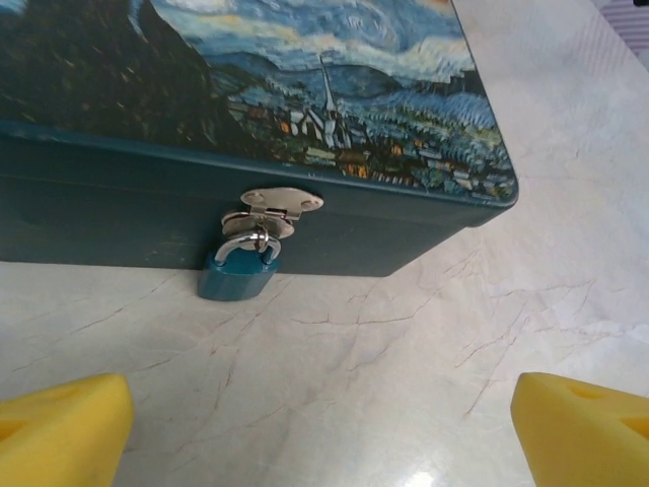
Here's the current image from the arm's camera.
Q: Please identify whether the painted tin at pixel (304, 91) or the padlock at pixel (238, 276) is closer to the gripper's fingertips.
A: padlock
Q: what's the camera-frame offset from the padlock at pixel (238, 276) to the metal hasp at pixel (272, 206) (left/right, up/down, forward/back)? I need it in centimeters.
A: right 1.5, up 2.1, back 2.8
